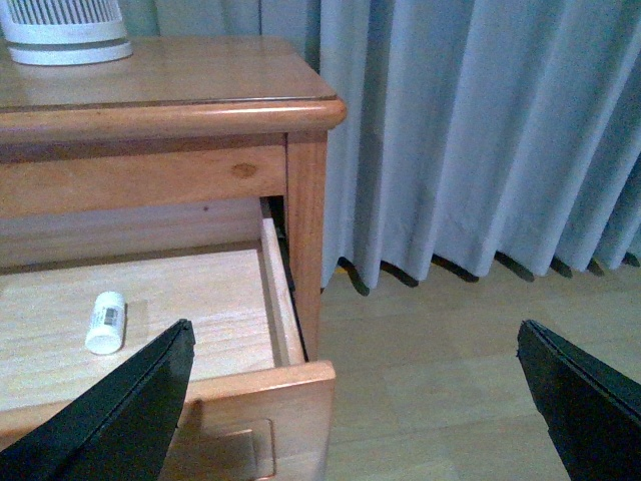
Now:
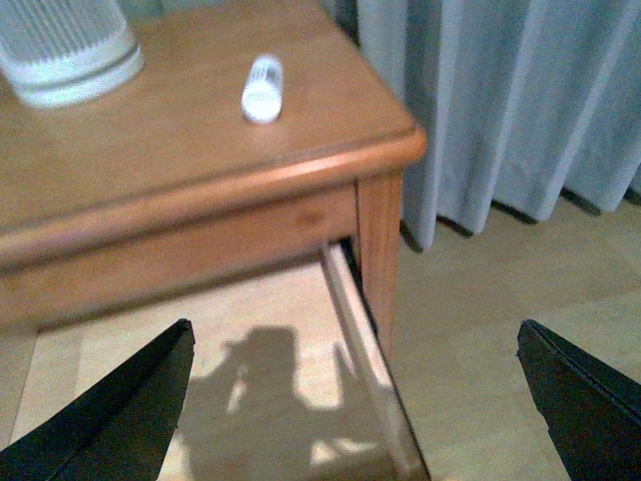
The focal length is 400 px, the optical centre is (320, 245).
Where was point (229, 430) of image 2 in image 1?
hidden
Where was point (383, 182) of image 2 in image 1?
[309, 146]
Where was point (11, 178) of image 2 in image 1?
out of view
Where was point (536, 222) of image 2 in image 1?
[475, 280]
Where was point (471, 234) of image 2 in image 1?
[414, 284]
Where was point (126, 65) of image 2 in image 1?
[115, 48]
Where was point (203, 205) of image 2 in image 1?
[150, 125]
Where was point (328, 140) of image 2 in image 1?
[265, 98]
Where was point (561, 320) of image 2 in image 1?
[491, 366]
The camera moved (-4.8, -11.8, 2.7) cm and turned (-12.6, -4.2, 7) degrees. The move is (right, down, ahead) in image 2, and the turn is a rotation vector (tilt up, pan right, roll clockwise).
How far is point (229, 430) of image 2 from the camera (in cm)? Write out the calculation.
Match in image 1: hidden, so can't triangulate
Estimated depth: about 35.0 cm
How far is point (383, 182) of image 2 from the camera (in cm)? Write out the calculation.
Match in image 1: (309, 146)
Lens distortion: small
Corrected for the turn = (309, 146) rotated by (12.6, 4.2, -7) degrees = (320, 46)
Disparity in y = 46 - 182 = -136 px
Pixels from centre = 46 - 245 = -199 px
Depth = (focal length * move down - pixels from centre * move ahead) / disparity = (400 * (-11.8) - (-199) * 2.7) / (-136) = (-4720 - (-537.3)) / (-136) = -4182.7 / (-136) = 30.8 cm
